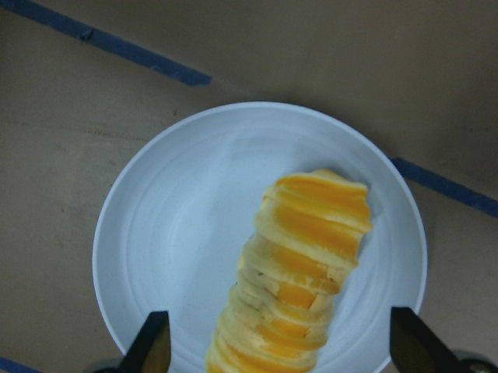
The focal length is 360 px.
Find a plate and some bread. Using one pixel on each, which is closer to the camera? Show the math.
Plate: at (180, 207), depth ≈ 23.1 cm
Bread: at (312, 219), depth ≈ 19.0 cm
Compare the depths: 19.0 < 23.1
Closer: bread
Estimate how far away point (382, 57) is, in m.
0.22
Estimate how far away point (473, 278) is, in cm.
24.0
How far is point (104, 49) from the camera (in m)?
0.22
